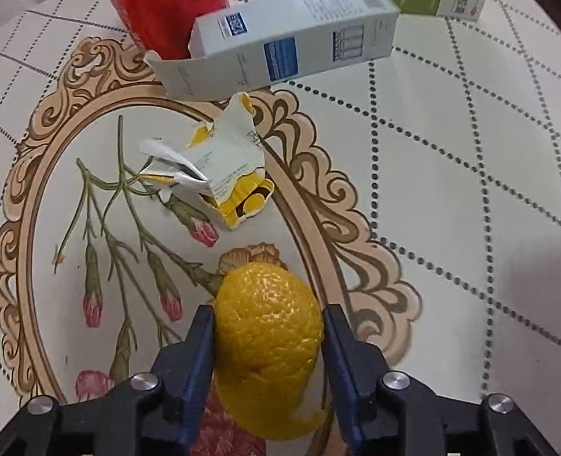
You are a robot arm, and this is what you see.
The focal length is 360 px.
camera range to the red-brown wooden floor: not visible
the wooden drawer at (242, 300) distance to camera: wooden drawer not visible
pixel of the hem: not in this picture
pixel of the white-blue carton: (294, 40)
